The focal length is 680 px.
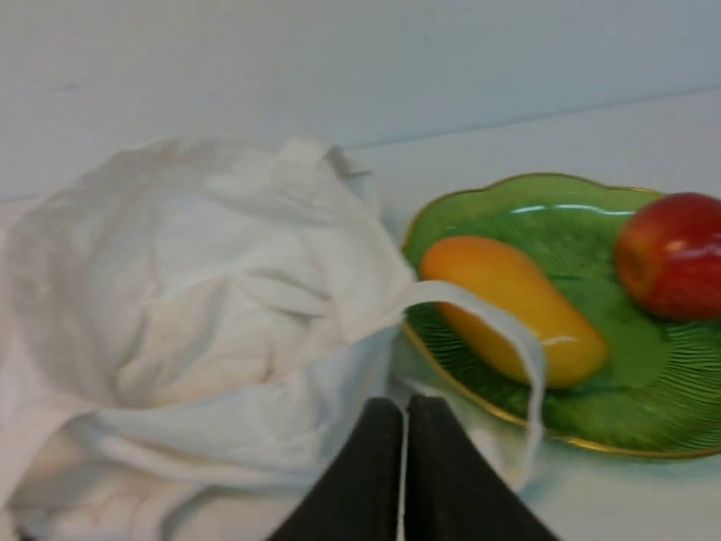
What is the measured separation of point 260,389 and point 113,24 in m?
0.34

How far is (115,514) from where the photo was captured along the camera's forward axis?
10.26 inches

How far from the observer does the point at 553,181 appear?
1.589 ft

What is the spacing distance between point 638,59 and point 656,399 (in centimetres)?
39.8

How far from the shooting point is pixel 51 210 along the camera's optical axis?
1.179 feet

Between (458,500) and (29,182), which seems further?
(29,182)

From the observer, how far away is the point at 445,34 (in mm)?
564

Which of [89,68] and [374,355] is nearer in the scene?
[374,355]

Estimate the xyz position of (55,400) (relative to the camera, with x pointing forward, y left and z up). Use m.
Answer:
(0.261, 0.114, -0.049)

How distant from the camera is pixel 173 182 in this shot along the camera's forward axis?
405 millimetres

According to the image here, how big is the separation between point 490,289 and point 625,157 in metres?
0.32

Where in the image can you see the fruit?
[508, 304]

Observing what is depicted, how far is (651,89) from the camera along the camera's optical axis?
0.68 metres

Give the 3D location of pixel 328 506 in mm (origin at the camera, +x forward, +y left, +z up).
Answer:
(80, 4, -28)

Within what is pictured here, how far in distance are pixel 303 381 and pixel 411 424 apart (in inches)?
6.35

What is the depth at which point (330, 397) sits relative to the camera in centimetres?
26.8

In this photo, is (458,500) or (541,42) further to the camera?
(541,42)

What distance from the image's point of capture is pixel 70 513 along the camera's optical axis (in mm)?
264
